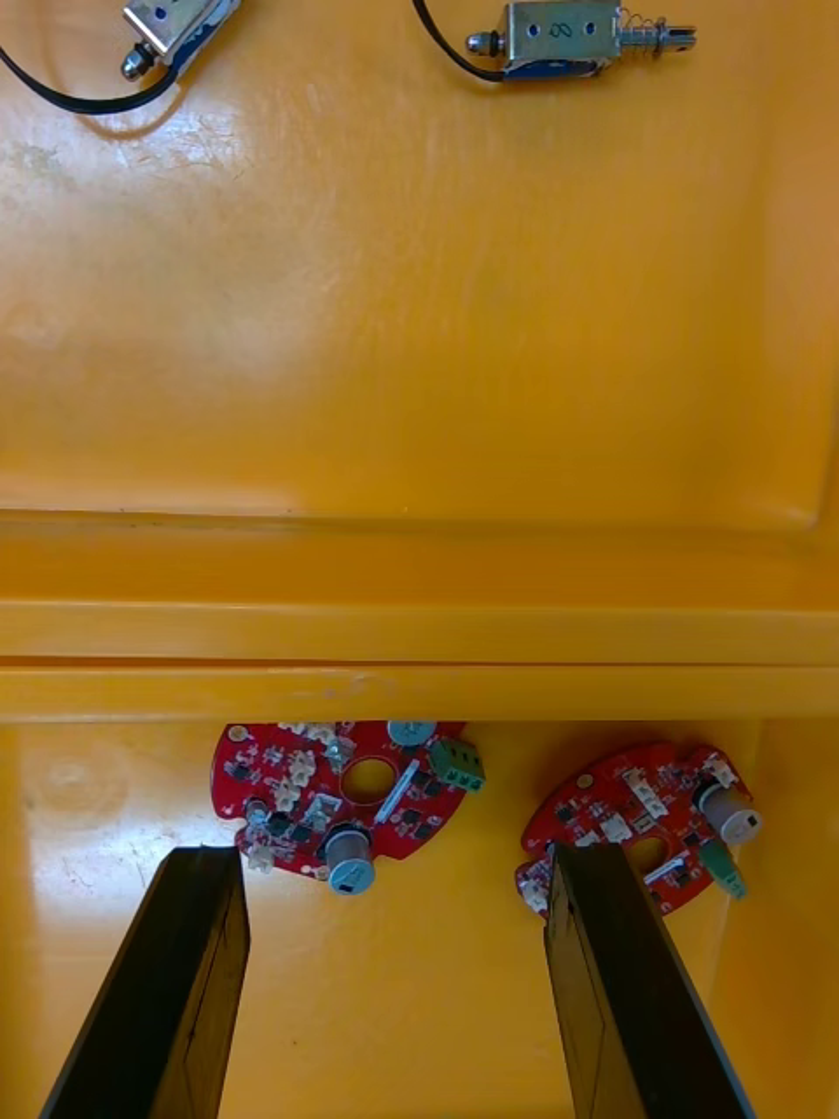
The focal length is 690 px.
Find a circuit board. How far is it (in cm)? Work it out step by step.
Pixel: (287, 794)
Endpoints: (214, 801), (460, 801)
Size in the image = 460 - 214 = 246 px
Physical size ≈ 8.7 cm
Depth = focal length · physical size / size in the image = 690 · 8.7 / 246 = 24.4 cm
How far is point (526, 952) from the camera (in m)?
0.277
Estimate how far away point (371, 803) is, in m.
0.246
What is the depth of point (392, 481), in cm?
22.2
